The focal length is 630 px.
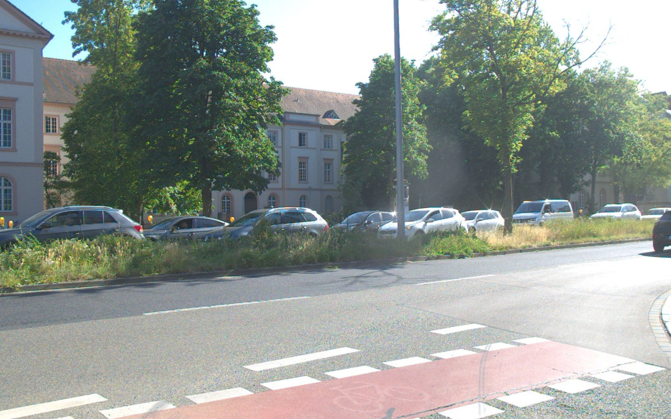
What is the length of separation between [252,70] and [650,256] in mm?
24439

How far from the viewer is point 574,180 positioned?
58.8m

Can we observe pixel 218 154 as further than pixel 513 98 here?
Yes

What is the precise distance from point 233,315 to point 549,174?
66267 mm

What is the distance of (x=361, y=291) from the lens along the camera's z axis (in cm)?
1218

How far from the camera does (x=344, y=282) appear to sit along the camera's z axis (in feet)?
44.2

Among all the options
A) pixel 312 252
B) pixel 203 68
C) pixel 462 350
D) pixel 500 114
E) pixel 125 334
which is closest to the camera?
pixel 462 350

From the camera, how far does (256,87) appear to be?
124 feet

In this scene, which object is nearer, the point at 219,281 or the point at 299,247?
the point at 219,281

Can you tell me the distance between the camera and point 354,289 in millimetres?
12374

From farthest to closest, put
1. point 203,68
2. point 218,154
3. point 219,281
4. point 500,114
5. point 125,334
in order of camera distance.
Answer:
point 218,154, point 203,68, point 500,114, point 219,281, point 125,334

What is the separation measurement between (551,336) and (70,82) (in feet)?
228

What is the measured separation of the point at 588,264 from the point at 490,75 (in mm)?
8842

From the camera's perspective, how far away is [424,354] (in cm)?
684

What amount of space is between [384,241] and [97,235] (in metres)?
8.28

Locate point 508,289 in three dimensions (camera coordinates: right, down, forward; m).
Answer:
(3.48, 1.53, 12.75)

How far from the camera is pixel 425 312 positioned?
9.82 meters

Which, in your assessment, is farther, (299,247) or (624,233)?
(624,233)

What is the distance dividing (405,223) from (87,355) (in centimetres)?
1806

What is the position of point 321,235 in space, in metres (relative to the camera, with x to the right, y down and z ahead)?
(-0.40, 0.71, 18.27)

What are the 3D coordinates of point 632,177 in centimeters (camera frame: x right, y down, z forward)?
(3259, -331, 6947)

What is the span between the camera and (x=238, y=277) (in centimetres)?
1441

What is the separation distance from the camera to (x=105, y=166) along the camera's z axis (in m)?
40.9
